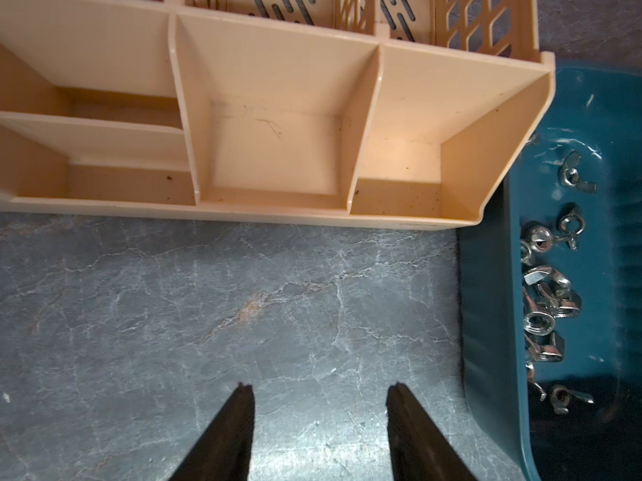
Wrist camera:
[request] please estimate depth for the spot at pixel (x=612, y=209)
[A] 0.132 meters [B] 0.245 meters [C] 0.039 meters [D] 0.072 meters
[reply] B
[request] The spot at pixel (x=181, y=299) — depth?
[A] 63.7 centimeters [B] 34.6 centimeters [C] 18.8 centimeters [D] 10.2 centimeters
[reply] C
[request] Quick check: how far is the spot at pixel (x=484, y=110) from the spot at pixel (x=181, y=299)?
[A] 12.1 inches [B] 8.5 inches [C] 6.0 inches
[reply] B
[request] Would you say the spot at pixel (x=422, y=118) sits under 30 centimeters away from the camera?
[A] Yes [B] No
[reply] A
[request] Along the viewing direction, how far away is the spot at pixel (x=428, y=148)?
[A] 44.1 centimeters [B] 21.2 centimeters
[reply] B
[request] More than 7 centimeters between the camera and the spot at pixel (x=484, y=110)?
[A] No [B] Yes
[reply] B
